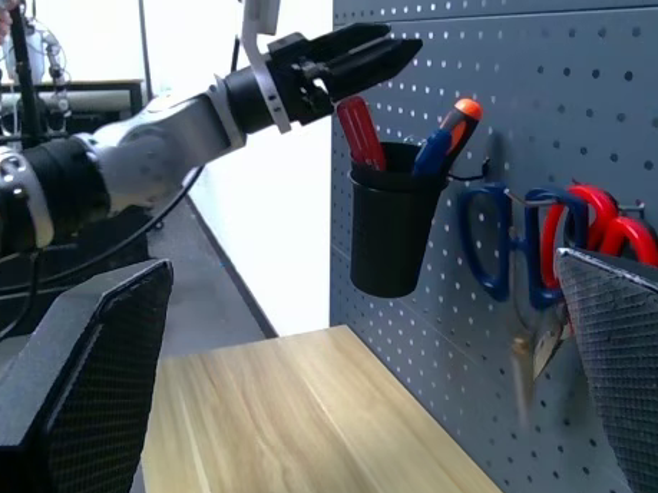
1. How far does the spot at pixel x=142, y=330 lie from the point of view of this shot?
roughly 3.4 inches
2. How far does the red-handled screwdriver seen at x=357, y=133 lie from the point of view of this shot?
roughly 16.6 inches
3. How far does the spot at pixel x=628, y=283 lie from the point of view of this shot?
roughly 3.3 inches
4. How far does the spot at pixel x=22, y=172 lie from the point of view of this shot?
roughly 12.9 inches
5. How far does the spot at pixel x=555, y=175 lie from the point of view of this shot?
roughly 15.2 inches
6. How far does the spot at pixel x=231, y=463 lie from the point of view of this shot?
roughly 20.8 inches
